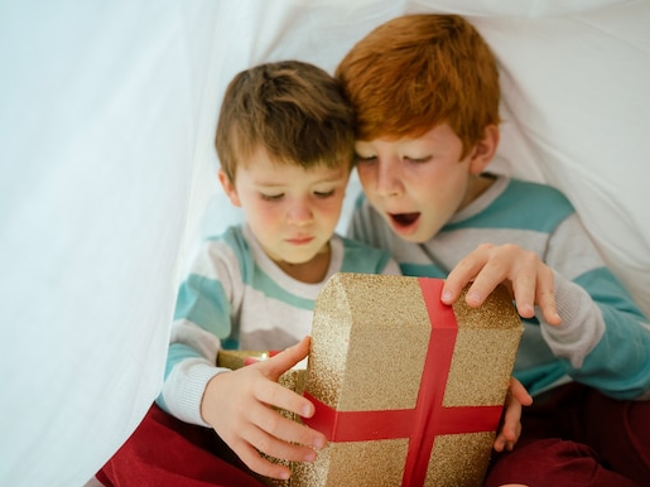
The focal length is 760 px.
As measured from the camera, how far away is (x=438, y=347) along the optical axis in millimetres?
634

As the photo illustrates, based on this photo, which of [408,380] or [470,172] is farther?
[470,172]

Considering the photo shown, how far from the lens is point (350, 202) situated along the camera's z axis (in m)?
1.22

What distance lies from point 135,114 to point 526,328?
61 cm

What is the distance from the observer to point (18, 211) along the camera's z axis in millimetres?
561

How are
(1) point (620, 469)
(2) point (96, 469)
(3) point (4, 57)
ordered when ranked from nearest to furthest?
(3) point (4, 57) → (2) point (96, 469) → (1) point (620, 469)

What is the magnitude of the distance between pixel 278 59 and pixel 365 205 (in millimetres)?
259

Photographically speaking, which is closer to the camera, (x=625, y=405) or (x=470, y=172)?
(x=625, y=405)

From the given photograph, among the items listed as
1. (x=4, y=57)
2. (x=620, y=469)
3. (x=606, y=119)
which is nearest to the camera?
(x=4, y=57)

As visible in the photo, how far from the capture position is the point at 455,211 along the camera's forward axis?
3.45 feet

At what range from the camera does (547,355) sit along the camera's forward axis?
987mm

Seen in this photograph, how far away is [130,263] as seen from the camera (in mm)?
619

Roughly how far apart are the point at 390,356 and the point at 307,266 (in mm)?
432

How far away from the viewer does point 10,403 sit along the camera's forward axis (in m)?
0.58

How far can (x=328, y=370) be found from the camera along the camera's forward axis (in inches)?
24.6

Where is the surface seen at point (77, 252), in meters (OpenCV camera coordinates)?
(-0.19, 0.01, 0.58)

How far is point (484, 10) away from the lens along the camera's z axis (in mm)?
975

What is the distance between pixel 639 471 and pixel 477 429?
0.23 meters

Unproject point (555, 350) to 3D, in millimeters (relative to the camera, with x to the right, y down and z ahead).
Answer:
(252, 116, 823)

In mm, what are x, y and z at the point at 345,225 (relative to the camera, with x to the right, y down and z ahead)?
(33, -30, 1231)

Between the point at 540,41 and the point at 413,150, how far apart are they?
0.79 ft

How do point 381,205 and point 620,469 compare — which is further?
point 381,205

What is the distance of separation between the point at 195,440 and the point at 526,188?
575 millimetres
